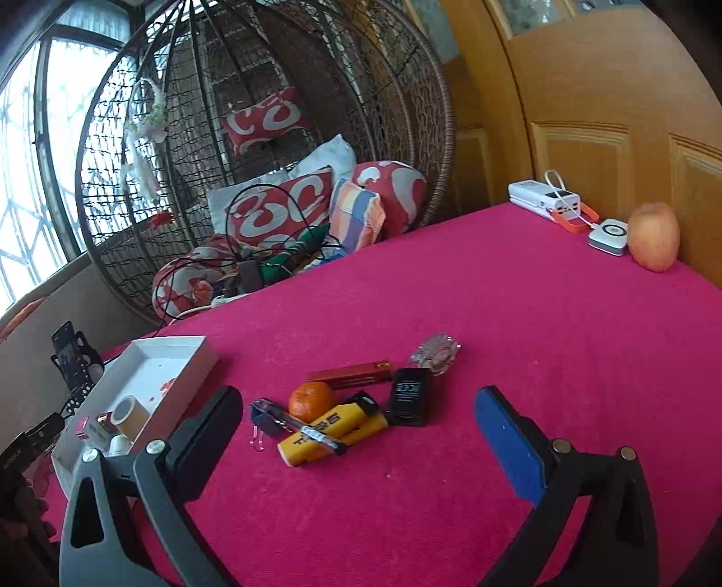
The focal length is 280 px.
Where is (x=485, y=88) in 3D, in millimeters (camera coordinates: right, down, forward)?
(277, -473, 423)

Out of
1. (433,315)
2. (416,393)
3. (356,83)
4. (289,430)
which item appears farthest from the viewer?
(356,83)

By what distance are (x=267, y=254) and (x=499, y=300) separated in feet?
2.298

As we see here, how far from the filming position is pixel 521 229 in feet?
1.240

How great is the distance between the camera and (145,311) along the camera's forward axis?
520mm

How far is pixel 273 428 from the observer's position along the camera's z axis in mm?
213

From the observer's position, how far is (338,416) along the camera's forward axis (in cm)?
18.9

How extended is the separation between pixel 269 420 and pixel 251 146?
1013mm

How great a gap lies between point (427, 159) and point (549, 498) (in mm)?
671

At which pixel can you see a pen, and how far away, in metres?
(298, 427), 0.185 metres

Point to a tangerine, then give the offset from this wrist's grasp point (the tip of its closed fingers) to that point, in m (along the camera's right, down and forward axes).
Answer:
[312, 402], offset (-0.037, 0.039, 0.075)

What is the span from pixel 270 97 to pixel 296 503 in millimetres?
1115

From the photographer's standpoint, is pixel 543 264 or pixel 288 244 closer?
pixel 543 264

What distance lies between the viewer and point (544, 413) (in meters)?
0.155

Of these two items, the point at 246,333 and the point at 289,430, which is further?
the point at 246,333

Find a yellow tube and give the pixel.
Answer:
(334, 434)

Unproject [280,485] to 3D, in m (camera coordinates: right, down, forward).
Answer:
(-0.060, 0.138, 0.176)

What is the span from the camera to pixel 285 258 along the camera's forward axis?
2.067 feet

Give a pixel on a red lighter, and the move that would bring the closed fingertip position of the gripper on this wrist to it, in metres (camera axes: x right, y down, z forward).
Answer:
(350, 374), offset (-0.008, 0.023, 0.105)

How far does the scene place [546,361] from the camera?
189mm

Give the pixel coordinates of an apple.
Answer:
[653,236]

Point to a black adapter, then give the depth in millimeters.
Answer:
(409, 395), 191 millimeters

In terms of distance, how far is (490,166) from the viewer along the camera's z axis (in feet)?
1.847
